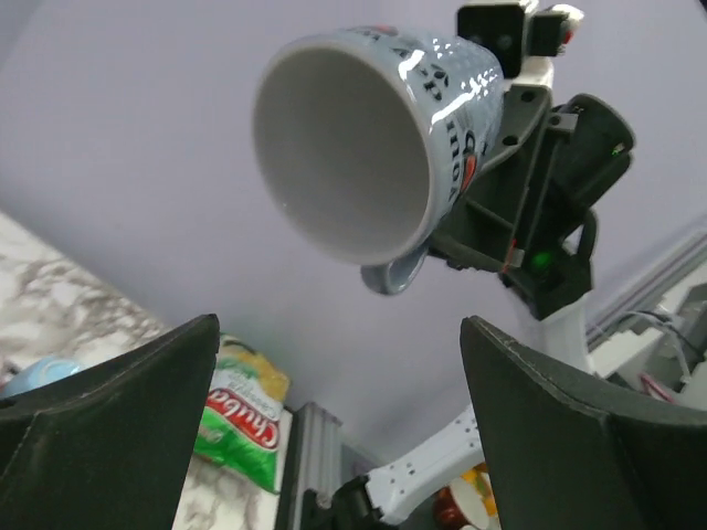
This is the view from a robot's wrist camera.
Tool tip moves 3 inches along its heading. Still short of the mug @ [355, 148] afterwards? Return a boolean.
false
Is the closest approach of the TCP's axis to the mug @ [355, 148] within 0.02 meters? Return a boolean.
false
